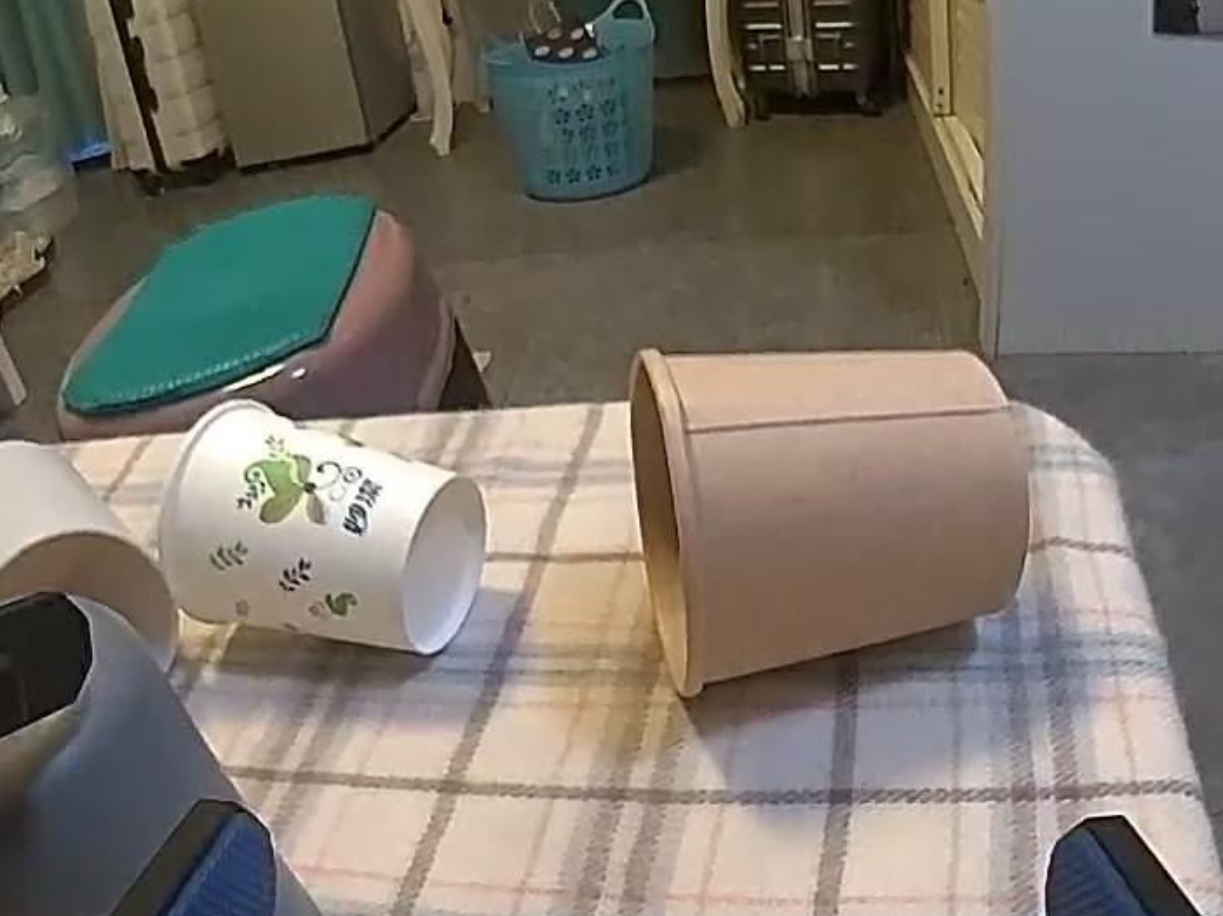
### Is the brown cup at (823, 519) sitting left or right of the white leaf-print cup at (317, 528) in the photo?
right

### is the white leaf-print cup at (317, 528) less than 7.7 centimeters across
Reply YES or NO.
YES

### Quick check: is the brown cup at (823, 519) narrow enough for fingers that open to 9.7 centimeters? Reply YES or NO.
YES

